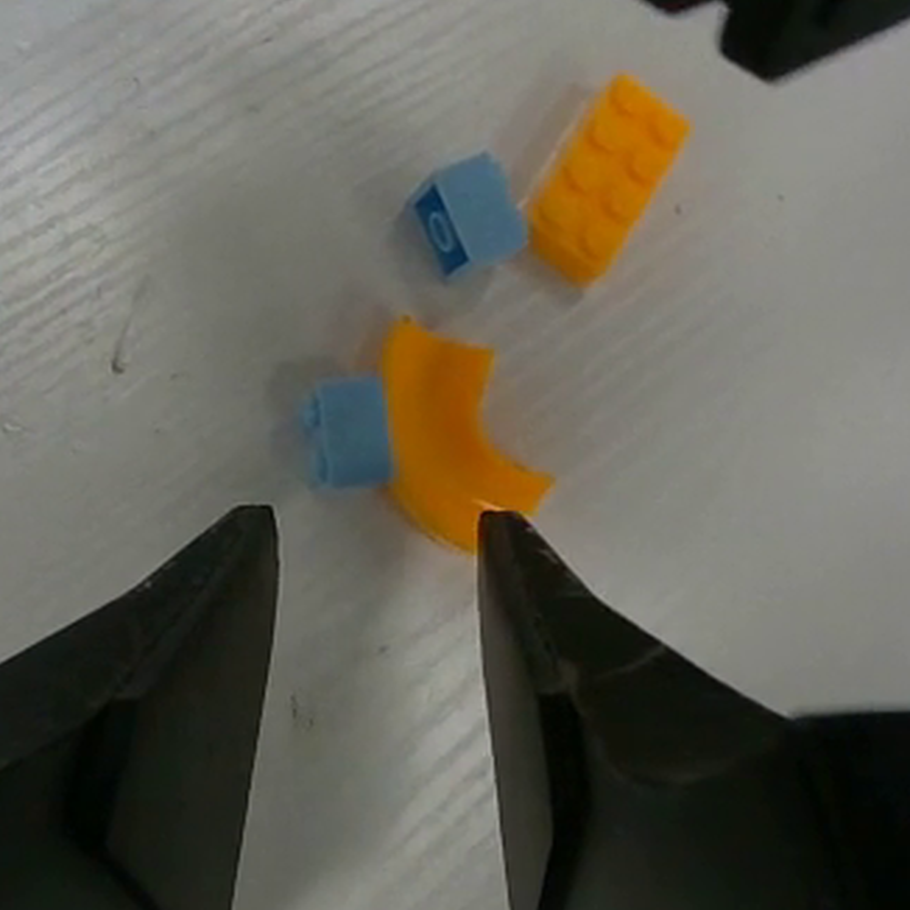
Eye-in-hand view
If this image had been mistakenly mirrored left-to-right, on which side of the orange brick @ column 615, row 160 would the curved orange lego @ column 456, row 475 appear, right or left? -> right
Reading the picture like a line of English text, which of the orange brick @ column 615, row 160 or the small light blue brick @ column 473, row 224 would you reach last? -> the orange brick
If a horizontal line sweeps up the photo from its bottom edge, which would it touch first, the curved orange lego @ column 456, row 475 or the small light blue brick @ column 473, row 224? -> the curved orange lego
